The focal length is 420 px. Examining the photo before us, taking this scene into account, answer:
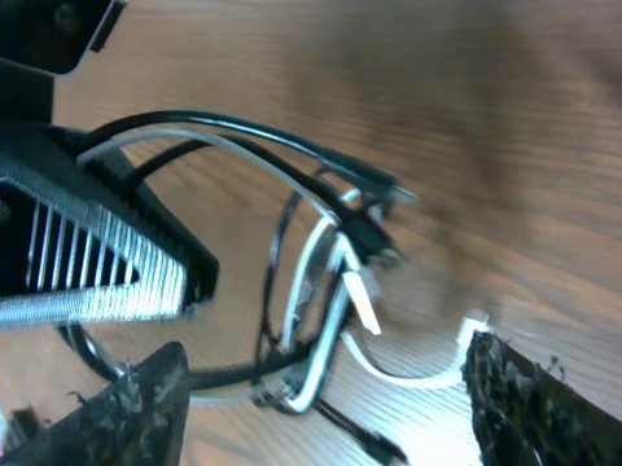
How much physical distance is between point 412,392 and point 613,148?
0.177 meters

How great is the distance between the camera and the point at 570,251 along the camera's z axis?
0.712 ft

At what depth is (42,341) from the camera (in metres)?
0.621

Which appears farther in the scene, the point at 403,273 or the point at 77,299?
the point at 403,273

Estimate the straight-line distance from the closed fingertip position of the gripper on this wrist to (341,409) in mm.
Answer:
214

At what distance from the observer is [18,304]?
0.125 m

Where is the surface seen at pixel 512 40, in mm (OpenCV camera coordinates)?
(123, -117, 252)

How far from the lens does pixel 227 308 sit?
0.377 m

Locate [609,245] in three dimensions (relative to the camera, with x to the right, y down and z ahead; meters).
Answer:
(0.150, 0.006, 0.207)

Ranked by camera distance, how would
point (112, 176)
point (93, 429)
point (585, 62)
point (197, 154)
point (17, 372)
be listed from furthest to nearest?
1. point (17, 372)
2. point (197, 154)
3. point (585, 62)
4. point (112, 176)
5. point (93, 429)

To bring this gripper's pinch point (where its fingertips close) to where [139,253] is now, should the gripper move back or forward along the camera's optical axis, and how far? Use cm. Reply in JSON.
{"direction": "forward", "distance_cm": 2.3}

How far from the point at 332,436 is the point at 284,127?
24.7 cm

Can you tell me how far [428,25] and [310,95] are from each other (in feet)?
0.350

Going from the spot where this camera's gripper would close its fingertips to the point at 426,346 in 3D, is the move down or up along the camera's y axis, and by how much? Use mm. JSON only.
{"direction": "down", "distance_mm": 36}

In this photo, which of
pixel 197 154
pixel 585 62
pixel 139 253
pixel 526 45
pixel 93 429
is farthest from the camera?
pixel 197 154

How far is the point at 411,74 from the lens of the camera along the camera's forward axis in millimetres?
294

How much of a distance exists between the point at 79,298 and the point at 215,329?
0.885 feet

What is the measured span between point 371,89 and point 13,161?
25.0 centimetres

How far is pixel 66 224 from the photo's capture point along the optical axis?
0.403 feet

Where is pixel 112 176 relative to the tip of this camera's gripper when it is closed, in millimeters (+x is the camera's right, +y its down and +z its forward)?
(-69, -53, 48)

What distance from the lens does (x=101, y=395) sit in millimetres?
70

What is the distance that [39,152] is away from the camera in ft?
0.396

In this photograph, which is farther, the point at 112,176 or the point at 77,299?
the point at 112,176

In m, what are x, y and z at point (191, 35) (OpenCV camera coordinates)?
(-0.138, -0.229, 0.486)

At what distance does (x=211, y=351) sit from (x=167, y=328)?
0.074 m

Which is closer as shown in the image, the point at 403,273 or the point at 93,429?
the point at 93,429

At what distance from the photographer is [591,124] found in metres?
0.219
